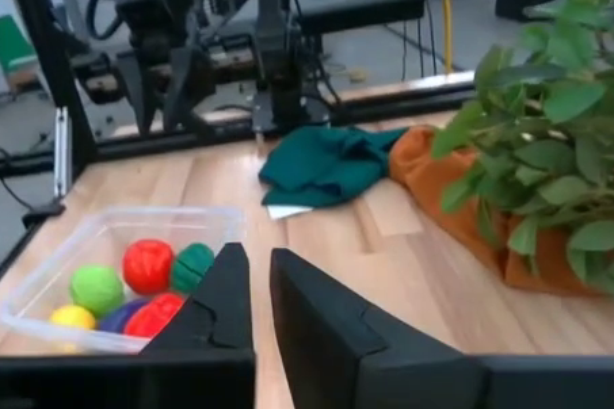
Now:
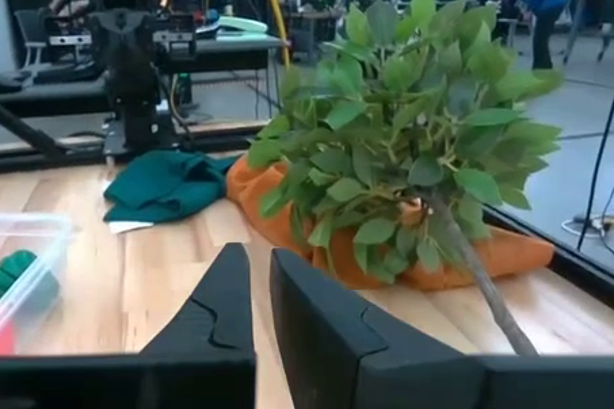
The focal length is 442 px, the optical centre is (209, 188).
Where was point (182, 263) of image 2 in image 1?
[348, 254]
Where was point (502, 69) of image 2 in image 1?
out of view
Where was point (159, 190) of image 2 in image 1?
[315, 171]
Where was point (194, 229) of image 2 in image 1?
[357, 215]
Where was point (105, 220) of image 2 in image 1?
[263, 204]
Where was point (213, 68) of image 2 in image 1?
[359, 24]
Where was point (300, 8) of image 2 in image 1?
out of view
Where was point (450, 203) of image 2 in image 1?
out of view
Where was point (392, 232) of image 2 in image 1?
out of view
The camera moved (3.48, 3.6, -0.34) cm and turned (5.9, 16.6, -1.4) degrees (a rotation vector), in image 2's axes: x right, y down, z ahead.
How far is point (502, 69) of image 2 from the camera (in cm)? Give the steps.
Match in image 1: out of view, so can't triangulate
Depth: about 29.4 cm
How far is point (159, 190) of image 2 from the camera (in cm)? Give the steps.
Match in image 1: (315, 171)
Lens distortion: small
Corrected for the turn = (315, 171) rotated by (-5.9, -16.6, 1.4) degrees = (185, 218)
Shift in y = 218 - 190 = 28 px
Pixels from centre = 218 - 188 = 30 px
Depth = (focal length * move down - pixels from centre * move ahead) / shift = (442 * 3.6 - 30 * (-0.34)) / 28 = (1591.2 - (-10.2)) / 28 = 1601.4 / 28 = 57.2 cm
